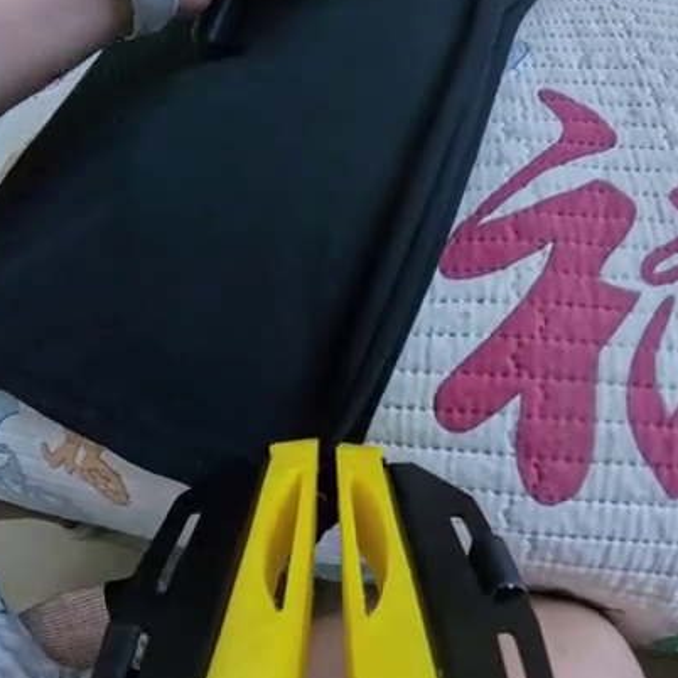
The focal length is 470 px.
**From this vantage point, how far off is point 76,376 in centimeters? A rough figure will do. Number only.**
22

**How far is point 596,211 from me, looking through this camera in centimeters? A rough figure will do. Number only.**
19

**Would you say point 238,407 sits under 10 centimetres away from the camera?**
no

